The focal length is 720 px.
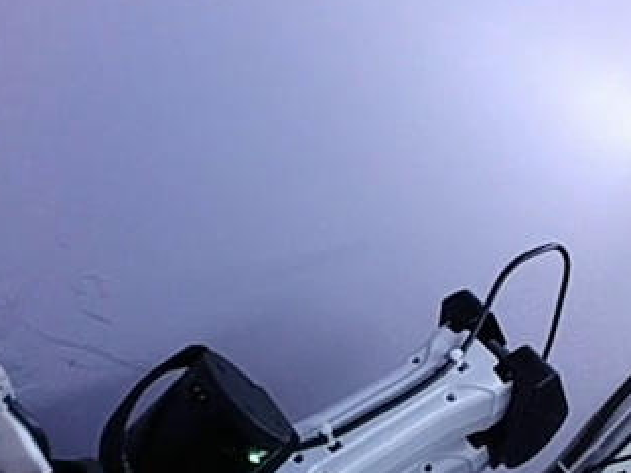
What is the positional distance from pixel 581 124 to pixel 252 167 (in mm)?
327

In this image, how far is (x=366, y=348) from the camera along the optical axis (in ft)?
2.27

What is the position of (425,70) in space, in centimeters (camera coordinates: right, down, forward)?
(10.3, -15.7, 66.2)

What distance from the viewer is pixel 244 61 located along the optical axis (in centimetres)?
65.1

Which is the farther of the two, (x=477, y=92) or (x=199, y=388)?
(x=477, y=92)

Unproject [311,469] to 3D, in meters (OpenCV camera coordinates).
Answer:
(-0.002, 0.129, 0.382)

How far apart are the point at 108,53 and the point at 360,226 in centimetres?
28.9

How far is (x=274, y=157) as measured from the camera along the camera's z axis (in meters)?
0.66

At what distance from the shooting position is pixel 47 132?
648mm

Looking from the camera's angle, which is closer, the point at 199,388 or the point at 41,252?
the point at 199,388

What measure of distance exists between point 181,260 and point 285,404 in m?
0.17

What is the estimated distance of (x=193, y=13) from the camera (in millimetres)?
642

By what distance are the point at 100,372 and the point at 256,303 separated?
0.563 feet

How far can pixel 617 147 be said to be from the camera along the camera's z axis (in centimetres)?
68.3

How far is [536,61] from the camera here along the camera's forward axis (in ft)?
2.19

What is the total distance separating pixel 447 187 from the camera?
26.68 inches

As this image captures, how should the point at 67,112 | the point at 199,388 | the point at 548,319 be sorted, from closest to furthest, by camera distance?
the point at 199,388
the point at 67,112
the point at 548,319

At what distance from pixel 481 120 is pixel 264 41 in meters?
0.22

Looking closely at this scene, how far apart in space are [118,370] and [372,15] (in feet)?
1.38

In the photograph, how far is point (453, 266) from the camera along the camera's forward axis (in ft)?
2.26

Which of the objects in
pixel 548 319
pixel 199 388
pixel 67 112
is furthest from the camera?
pixel 548 319

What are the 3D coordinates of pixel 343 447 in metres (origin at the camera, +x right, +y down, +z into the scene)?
(0.016, 0.119, 0.394)

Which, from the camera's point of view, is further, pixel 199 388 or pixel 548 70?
pixel 548 70
